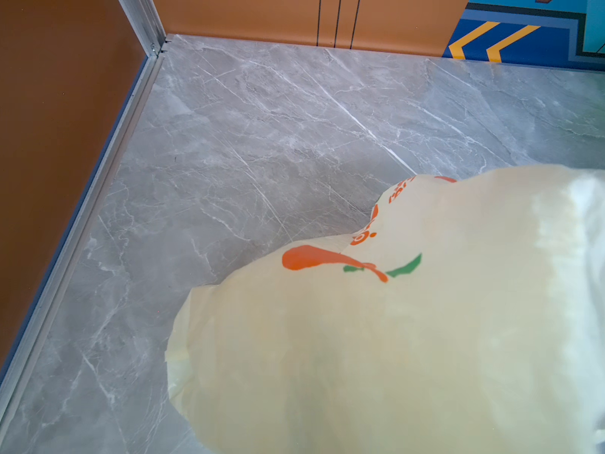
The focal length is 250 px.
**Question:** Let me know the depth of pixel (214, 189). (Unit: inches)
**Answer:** 15 inches.

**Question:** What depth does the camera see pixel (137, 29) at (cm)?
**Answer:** 50 centimeters.

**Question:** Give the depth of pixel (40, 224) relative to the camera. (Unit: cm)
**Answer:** 33 centimeters.

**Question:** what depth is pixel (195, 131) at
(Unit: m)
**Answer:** 0.42 meters.

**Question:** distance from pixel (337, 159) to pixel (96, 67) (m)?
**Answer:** 0.41 meters.

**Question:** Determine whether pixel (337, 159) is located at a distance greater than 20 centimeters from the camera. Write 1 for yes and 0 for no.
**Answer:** 1

